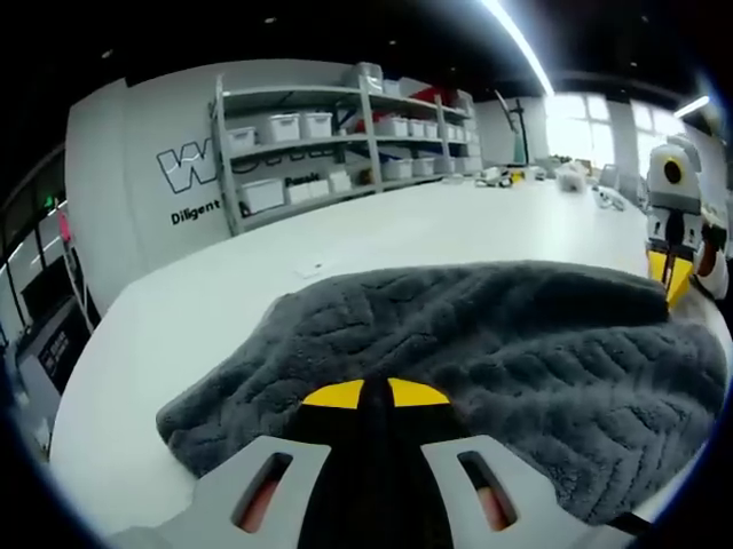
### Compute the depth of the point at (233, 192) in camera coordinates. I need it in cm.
approx. 154.4 cm

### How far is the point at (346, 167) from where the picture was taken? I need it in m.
approx. 2.591 m

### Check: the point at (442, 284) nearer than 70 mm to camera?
no

